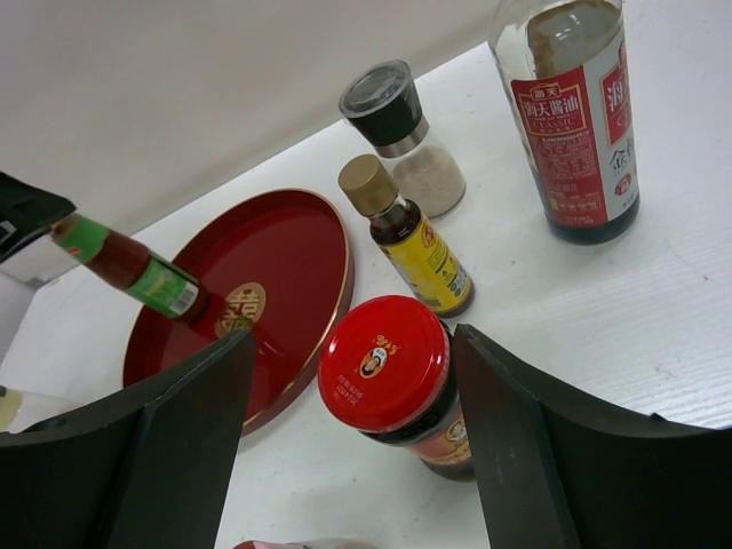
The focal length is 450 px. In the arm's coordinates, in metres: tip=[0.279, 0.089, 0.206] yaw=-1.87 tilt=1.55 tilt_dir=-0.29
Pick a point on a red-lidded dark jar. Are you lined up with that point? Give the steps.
Red-lidded dark jar: at (387, 382)
Going straight down, the gripper lands at: (424, 398)
Offset right in the picture ≈ -0.015 m
Offset up in the picture ≈ 0.009 m
Picture right, in the arm's axes = (cos(yaw), sin(yaw)) = (cos(-1.87), sin(-1.87)) = (-0.295, -0.956)
Picture up, in the arm's axes = (-sin(yaw), cos(yaw)) = (0.956, -0.295)
Move = offset right × picture right + offset up × picture up = -0.015 × (-0.295, -0.956) + 0.009 × (0.956, -0.295) = (0.013, 0.012) m
Target = tip + move = (0.279, 0.089) + (0.013, 0.012) = (0.292, 0.101) m
Length of the move = √(0.013² + 0.012²) = 0.018 m
Lined up (within 0.02 m)? 0.018 < 0.02, so yes
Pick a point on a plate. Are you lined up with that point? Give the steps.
Plate: at (272, 262)
Going straight down, the gripper lands at: (424, 398)
Offset right in the picture ≈ -0.214 m
Offset up in the picture ≈ 0.254 m
Picture right, in the arm's axes = (cos(yaw), sin(yaw)) = (cos(-1.87), sin(-1.87)) = (-0.295, -0.956)
Picture up, in the arm's axes = (-sin(yaw), cos(yaw)) = (0.956, -0.295)
Move = offset right × picture right + offset up × picture up = -0.214 × (-0.295, -0.956) + 0.254 × (0.956, -0.295) = (0.306, 0.130) m
Target = tip + move = (0.279, 0.089) + (0.306, 0.130) = (0.585, 0.219) m
Length of the move = √(0.306² + 0.130²) = 0.332 m
Lined up (within 0.02 m)? 0.332 ≥ 0.02, so no
